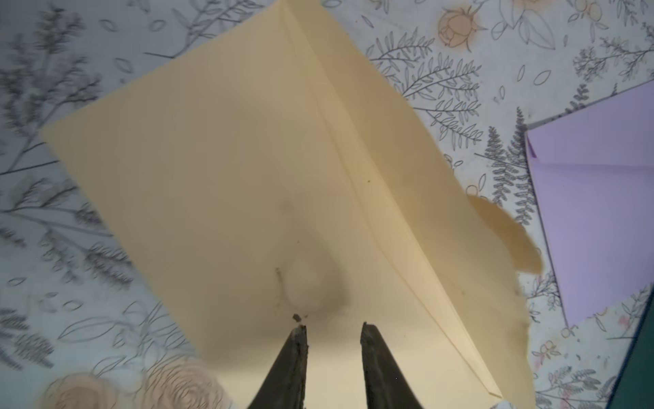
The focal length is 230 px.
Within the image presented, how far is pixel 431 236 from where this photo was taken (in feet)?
0.384

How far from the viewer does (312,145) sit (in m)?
0.107

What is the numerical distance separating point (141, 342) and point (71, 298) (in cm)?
3.2

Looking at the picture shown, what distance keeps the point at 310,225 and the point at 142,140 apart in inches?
3.06

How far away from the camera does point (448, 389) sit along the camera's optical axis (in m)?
0.122

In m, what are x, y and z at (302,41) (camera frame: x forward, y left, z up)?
(0.105, 0.013, 0.070)

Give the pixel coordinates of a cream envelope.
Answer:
(247, 158)

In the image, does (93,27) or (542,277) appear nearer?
(93,27)

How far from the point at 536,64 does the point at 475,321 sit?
0.133m

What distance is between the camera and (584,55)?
5.03 inches

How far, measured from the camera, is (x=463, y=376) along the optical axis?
123 millimetres

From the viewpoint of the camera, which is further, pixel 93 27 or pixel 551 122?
pixel 551 122

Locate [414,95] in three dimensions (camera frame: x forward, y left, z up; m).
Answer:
(0.113, -0.041, 0.051)

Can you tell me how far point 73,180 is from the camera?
94 millimetres

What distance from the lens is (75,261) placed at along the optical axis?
0.095m

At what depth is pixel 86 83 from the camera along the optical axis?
9.3 cm

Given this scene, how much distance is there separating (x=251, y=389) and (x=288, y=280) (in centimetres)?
5.1
